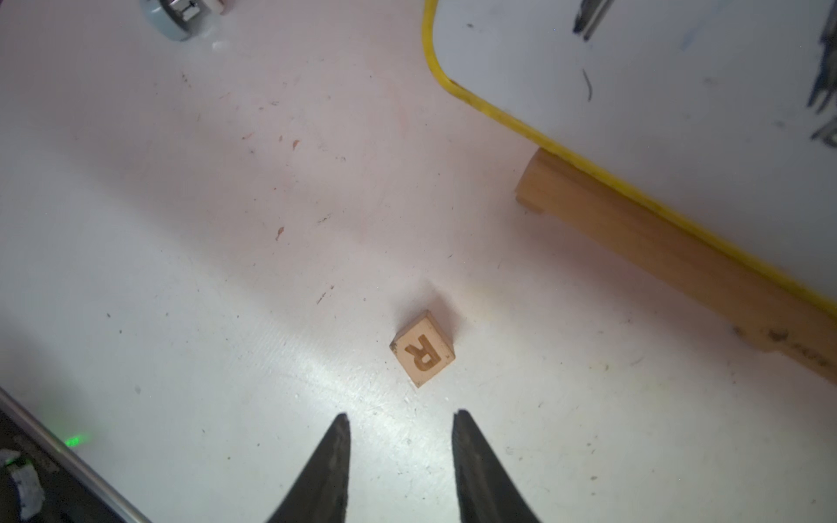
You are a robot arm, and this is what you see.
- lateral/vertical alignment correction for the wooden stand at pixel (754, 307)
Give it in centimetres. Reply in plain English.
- Needs 16.6 centimetres right and 0.7 centimetres up to point at the wooden stand.
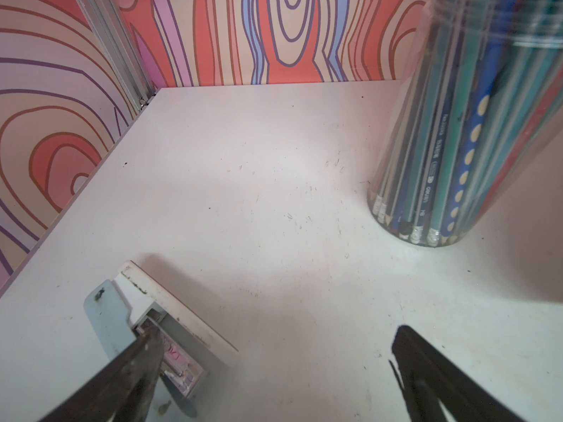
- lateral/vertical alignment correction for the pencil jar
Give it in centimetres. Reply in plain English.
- Needs 9.7 centimetres right and 9.4 centimetres up to point at the pencil jar.
